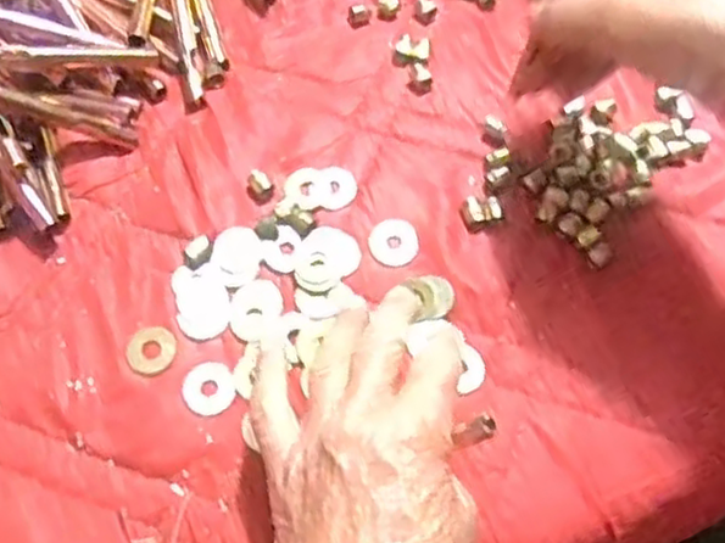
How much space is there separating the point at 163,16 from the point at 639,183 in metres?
0.257

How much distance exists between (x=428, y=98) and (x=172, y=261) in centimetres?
15.2

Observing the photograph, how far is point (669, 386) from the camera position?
37.3 cm

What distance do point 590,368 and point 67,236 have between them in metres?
0.246

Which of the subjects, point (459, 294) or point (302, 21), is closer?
point (459, 294)

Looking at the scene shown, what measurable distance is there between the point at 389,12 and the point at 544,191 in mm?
137

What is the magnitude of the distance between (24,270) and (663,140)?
0.310m

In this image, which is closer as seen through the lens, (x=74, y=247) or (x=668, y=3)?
(x=668, y=3)

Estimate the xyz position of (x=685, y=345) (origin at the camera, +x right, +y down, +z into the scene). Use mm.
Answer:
(145, 33, 379)

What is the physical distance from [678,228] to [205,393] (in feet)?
0.760

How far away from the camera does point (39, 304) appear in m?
0.389

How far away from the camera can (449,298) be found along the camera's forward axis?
38.5 cm

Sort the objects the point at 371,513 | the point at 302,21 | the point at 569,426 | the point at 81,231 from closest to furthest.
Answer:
1. the point at 371,513
2. the point at 569,426
3. the point at 81,231
4. the point at 302,21

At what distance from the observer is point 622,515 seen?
1.181ft

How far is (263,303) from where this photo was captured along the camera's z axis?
0.386 meters

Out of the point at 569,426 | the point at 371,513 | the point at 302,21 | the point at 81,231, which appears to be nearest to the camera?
the point at 371,513

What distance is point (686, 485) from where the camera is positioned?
1.191 ft

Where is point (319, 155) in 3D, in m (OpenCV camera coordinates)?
(-0.021, -0.057, 0.420)

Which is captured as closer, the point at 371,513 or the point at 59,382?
the point at 371,513

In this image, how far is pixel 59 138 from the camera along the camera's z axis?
42.2 cm

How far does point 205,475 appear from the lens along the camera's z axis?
14.16 inches

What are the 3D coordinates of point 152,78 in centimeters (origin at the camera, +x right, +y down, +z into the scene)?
(-10.6, -9.8, 43.5)

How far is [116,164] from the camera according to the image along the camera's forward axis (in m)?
0.419
